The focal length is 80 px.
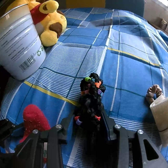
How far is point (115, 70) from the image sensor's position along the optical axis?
6.10 inches

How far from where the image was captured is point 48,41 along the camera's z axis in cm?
18.2

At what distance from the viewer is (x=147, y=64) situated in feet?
0.522

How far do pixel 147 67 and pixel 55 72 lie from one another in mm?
226

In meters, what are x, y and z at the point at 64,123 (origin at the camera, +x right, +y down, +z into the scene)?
(-0.023, 0.045, 0.080)

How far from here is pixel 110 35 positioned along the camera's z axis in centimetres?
22.2

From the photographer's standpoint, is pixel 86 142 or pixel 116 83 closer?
pixel 86 142

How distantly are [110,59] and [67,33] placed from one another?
198mm

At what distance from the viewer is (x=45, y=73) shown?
0.159m

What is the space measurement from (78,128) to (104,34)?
11.23 inches

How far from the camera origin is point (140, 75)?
0.146 metres

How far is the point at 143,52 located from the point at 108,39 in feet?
0.378

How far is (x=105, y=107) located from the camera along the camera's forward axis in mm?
121

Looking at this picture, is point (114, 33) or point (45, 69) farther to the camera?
point (114, 33)

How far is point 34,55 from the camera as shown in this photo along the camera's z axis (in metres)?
0.149

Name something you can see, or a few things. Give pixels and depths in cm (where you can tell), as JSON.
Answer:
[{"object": "bed", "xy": [134, 67], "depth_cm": 15.7}, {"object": "yellow plush bear", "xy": [50, 23]}, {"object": "beige cloth roll", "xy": [166, 117]}, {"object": "large white tin", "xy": [16, 49]}, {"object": "black braided hairpiece", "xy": [90, 98], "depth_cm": 9.5}, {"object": "brown scrunchie", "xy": [154, 91], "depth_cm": 10.7}]

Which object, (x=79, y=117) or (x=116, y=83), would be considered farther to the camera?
(x=116, y=83)

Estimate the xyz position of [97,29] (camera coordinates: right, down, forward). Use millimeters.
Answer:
(54, -232, 272)
